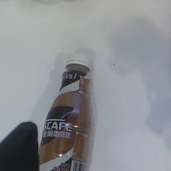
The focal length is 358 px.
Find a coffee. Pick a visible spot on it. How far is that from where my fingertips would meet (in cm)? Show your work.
Where the fingertips would meet: at (114, 147), depth ≈ 12.0 cm
Coffee: at (67, 131), depth ≈ 41.9 cm
Forward = object depth - fingertip depth = 41.9 - 12.0 = 29.9 cm
Right of the fingertips ≈ -4.9 cm
Down from the fingertips ≈ 6.0 cm
Total distance = √(forward² + right² + down²) = √(29.9² + (-4.9)² + 6.0²) = 30.9 cm
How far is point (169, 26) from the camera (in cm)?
55.8
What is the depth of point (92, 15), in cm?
54.1
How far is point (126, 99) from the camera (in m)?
0.505
